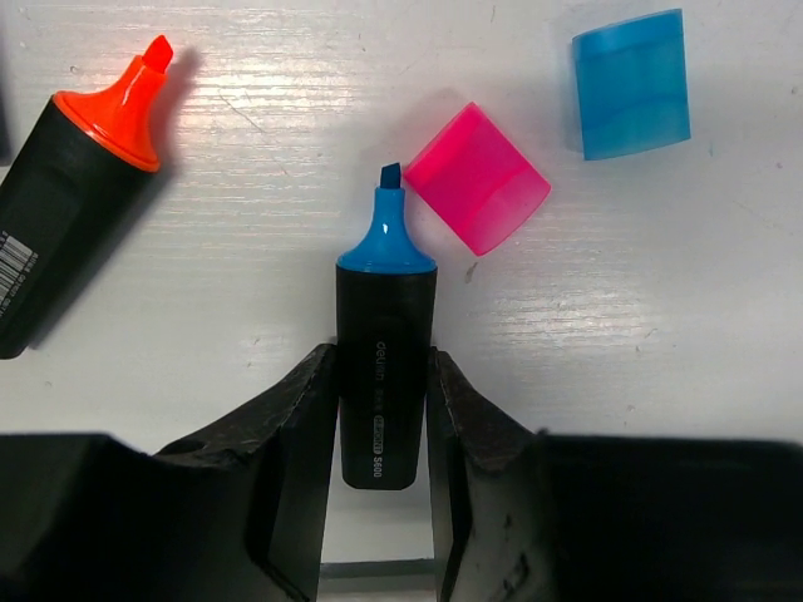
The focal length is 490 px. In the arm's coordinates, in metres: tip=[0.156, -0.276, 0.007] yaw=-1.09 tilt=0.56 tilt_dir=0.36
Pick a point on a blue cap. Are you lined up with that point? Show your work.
Blue cap: pixel (631, 62)
Where the gripper would land: (381, 360)
Error right in the image: about 0.060 m
Error up in the image: about 0.083 m
Image right, in the arm's axes = (cos(yaw), sin(yaw)) = (cos(-1.09), sin(-1.09)) = (0.462, -0.887)
Image up, in the arm's axes = (-sin(yaw), cos(yaw)) = (0.887, 0.462)
Move = error right * image right + error up * image up = 0.060 * (0.462, -0.887) + 0.083 * (0.887, 0.462) = (0.101, -0.015) m
New position = tip + move = (0.156, -0.276) + (0.101, -0.015) = (0.257, -0.291) m
Length of the move = sqrt(0.101^2 + (-0.015)^2) = 0.102 m
Lined up (within 0.02 m)? 0.102 >= 0.02, so no
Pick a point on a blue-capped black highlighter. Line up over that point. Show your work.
Blue-capped black highlighter: pixel (385, 276)
Where the gripper would land: (381, 360)
Error right in the image: about 0.001 m
Error up in the image: about 0.031 m
Image right, in the arm's axes = (cos(yaw), sin(yaw)) = (cos(-1.09), sin(-1.09)) = (0.462, -0.887)
Image up, in the arm's axes = (-sin(yaw), cos(yaw)) = (0.887, 0.462)
Move = error right * image right + error up * image up = 0.001 * (0.462, -0.887) + 0.031 * (0.887, 0.462) = (0.028, 0.013) m
New position = tip + move = (0.156, -0.276) + (0.028, 0.013) = (0.184, -0.263) m
Length of the move = sqrt(0.028^2 + 0.013^2) = 0.031 m
Lined up before the move (within 0.02 m)? 0.031 >= 0.02, so no
